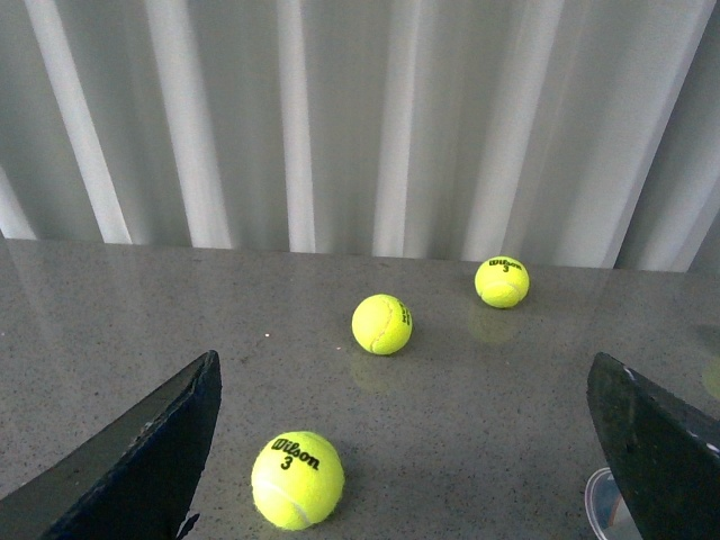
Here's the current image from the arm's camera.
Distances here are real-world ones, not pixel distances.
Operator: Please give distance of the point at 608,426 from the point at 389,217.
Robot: My estimate is 60.2 cm.
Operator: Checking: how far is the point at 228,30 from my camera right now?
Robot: That's 56.0 cm.
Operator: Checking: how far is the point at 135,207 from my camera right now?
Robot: 68.3 cm, roughly.
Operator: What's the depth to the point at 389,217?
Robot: Roughly 68.1 cm.
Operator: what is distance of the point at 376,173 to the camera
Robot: Somewhere near 65.1 cm.
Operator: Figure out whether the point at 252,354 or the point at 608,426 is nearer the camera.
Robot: The point at 608,426 is closest.
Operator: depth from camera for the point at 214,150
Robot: Estimated at 62.5 cm.
